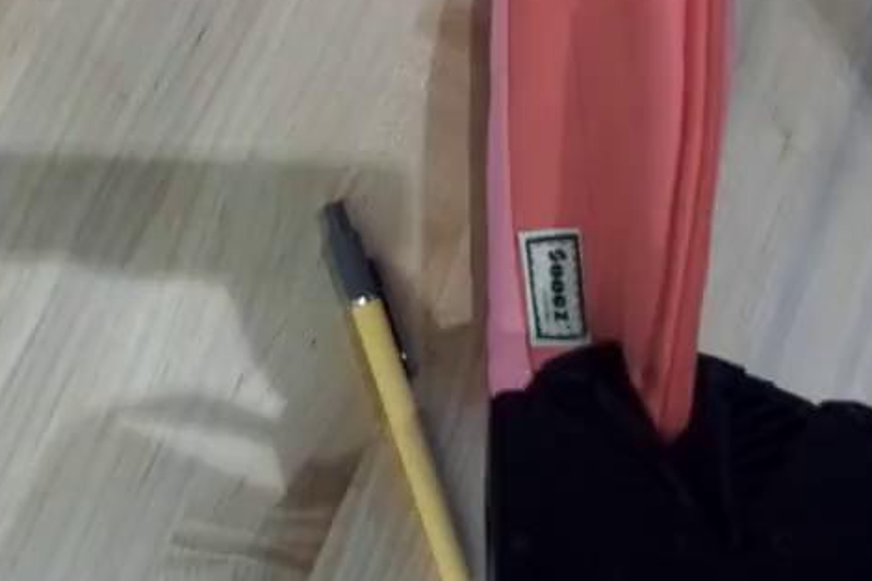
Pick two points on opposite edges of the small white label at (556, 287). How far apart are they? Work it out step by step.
Physical size ≈ 1.7 cm
Opposite edges: (525, 290), (581, 285)
Size in pixels = √((581 − 525)² + (290 − 285)²) = 56 px
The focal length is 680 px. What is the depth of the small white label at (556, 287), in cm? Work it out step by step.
Depth = focal length × physical size / size in pixels = 680 × 1.7 / 56 = 20.6 cm
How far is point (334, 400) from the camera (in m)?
0.227
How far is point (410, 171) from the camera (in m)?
0.234
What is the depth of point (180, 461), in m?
0.210
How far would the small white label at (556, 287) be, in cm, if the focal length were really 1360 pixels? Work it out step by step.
Depth = focal length × physical size / size in pixels = 1360 × 1.7 / 56 = 41.3 cm
